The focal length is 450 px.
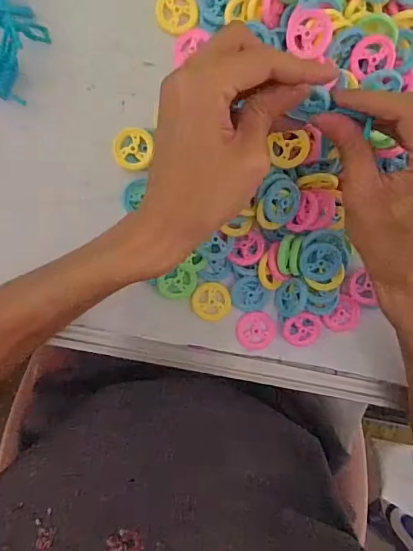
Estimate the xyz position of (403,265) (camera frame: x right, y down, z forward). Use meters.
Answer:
(0.116, -0.006, 0.267)

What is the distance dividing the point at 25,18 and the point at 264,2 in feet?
0.53

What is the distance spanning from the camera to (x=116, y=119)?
33.2cm

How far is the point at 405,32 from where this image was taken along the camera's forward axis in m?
0.30

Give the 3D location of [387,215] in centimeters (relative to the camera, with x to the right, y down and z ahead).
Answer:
(10.1, -3.4, 25.2)

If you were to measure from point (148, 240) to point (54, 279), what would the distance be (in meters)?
0.07

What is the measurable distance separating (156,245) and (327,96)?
12.5 centimetres

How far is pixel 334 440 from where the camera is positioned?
46.0 centimetres

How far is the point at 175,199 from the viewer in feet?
0.77

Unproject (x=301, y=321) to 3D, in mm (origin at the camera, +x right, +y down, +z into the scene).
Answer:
(73, 35, 345)

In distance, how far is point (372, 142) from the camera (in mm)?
248

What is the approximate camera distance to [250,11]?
0.31 metres

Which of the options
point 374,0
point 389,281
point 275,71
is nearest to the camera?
point 275,71

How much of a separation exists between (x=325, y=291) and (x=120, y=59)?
22.4 centimetres

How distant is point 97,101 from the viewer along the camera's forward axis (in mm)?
328

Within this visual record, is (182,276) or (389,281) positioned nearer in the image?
(389,281)

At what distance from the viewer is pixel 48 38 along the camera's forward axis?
0.32m

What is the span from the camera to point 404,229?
9.93 inches

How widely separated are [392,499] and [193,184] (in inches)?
24.21

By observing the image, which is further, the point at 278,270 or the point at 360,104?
the point at 278,270

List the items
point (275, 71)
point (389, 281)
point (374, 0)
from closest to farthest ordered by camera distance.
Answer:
point (275, 71), point (389, 281), point (374, 0)

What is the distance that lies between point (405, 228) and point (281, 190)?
91 millimetres

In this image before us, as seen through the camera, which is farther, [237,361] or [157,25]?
[237,361]
